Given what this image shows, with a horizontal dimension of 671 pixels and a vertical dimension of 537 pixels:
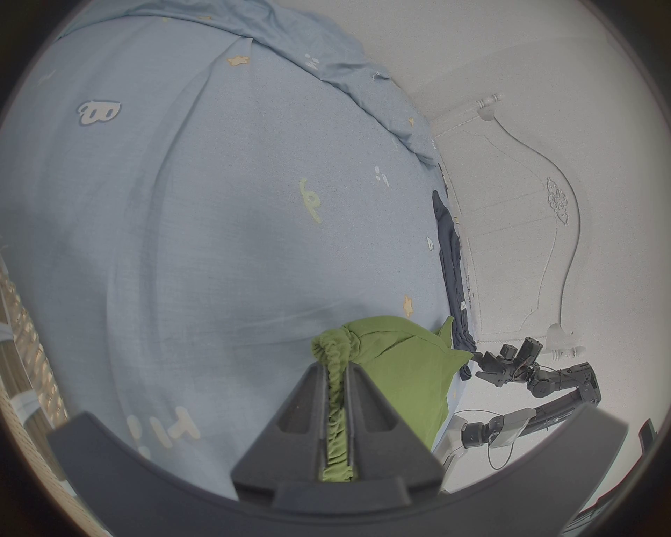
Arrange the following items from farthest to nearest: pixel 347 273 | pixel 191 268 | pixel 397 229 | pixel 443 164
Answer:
pixel 443 164, pixel 397 229, pixel 347 273, pixel 191 268

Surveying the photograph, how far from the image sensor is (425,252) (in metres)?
0.40

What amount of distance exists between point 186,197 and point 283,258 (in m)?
0.09

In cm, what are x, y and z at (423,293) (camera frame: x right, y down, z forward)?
(18.0, 5.1, 34.6)

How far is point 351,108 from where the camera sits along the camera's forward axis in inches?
12.09

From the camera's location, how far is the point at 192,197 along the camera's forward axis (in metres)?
0.10

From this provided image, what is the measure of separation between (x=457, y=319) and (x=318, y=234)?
1.688ft

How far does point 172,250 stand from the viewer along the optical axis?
3.66 inches

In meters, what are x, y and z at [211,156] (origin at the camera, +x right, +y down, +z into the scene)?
(-0.103, -0.093, 0.117)

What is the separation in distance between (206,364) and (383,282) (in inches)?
8.79

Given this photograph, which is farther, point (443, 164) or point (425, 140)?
point (443, 164)

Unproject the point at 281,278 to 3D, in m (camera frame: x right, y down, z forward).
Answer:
(-0.045, 0.008, 0.146)

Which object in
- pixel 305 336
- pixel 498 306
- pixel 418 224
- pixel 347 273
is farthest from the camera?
pixel 498 306

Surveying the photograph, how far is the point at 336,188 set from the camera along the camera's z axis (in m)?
0.22

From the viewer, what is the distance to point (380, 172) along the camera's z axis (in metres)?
0.32

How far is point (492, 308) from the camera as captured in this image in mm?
698

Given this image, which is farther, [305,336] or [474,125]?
[474,125]

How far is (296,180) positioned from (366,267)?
132 millimetres

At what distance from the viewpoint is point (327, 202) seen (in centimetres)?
20.1

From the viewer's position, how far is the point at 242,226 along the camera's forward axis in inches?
5.13

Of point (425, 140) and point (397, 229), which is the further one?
point (425, 140)

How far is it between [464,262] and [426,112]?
1.12 metres

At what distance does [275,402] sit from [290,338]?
0.05m
